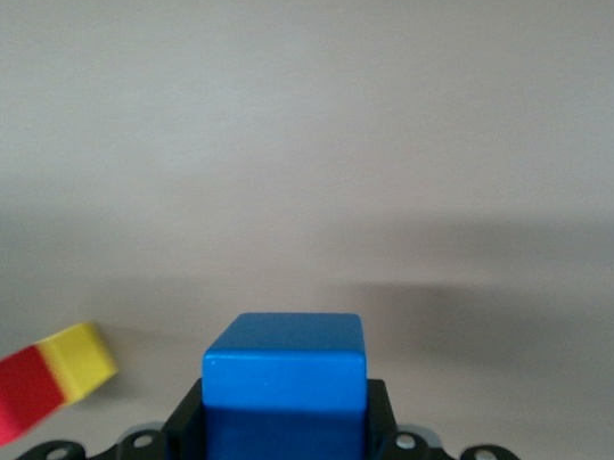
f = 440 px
As far as I can tell, the spot at pixel [453, 8] is 28.9 centimeters from the camera.
Going straight from the spot at pixel [442, 382] to the spot at pixel [554, 99] covers 21.5 centimeters.
In this image, the depth of the spot at pixel [66, 277] is roughly 36.2 centimeters.
In camera coordinates, the spot at pixel [554, 99] has a depth of 28.7 centimeters.
The z-distance from the camera to the spot at pixel [44, 1] is 33.1 centimeters.
